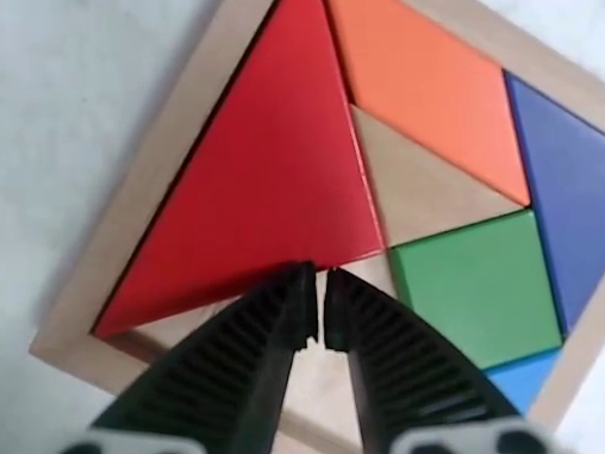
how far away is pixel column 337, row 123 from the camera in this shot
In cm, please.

Somewhere near 12.1 centimeters.

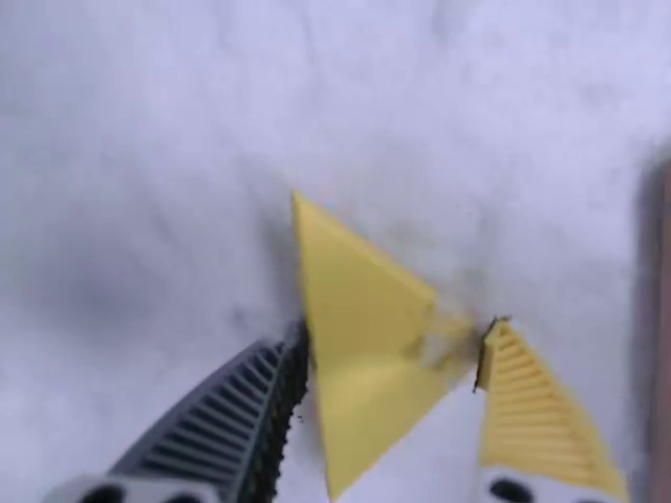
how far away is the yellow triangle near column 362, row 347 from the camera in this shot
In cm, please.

Somewhere near 11.8 centimeters.

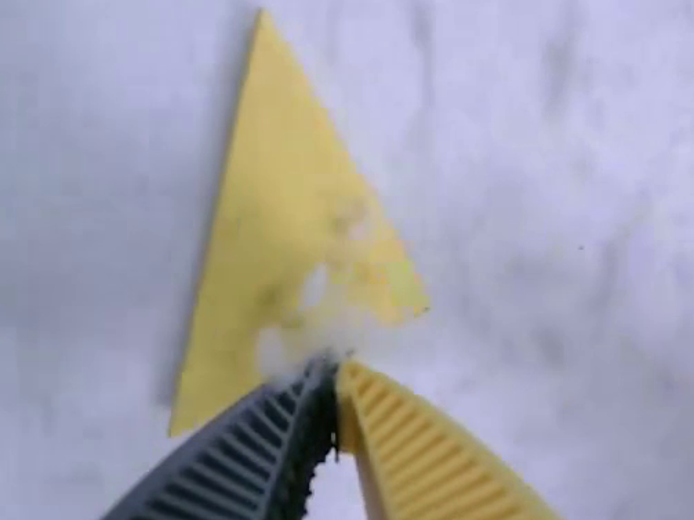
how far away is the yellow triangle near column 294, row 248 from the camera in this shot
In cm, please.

Somewhere near 14.2 centimeters.

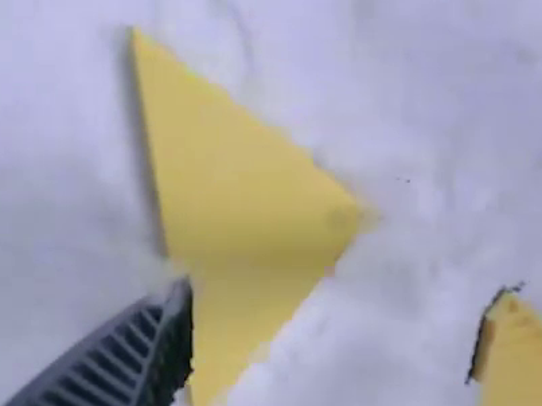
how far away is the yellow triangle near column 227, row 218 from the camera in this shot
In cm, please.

Somewhere near 14.4 centimeters.

